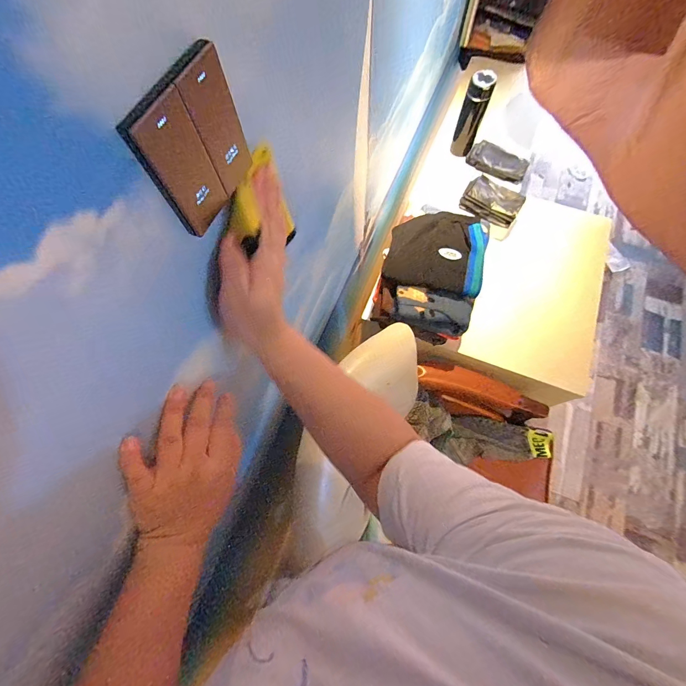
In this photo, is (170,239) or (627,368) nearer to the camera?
(170,239)

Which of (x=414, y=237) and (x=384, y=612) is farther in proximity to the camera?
(x=414, y=237)

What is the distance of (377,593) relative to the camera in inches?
10.16

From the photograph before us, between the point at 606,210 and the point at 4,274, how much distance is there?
221.4cm

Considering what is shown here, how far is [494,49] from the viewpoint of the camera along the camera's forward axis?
108.4 cm

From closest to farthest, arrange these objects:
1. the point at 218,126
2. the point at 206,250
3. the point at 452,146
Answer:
the point at 218,126 < the point at 206,250 < the point at 452,146

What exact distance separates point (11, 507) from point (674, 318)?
237.7 centimetres

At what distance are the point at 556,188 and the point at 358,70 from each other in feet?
6.261

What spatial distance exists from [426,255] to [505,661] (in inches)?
28.29

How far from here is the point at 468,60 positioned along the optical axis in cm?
113.0

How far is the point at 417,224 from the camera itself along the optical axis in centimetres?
82.9

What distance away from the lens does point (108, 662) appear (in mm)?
292

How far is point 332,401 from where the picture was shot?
15.76 inches

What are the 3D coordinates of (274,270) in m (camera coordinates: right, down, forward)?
(-0.070, -0.073, 0.335)

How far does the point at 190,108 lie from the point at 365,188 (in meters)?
0.540

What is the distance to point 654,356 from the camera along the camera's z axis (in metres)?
1.633

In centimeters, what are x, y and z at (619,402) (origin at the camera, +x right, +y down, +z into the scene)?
(129.3, 27.8, 155.2)

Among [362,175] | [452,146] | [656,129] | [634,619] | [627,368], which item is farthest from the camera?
[627,368]

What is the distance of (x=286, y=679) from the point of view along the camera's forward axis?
0.232m

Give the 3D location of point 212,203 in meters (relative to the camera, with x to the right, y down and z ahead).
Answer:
(-0.100, -0.107, 0.254)

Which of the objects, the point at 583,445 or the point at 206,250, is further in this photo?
the point at 583,445

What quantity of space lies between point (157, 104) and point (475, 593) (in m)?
0.360

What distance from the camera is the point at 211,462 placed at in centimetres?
32.4
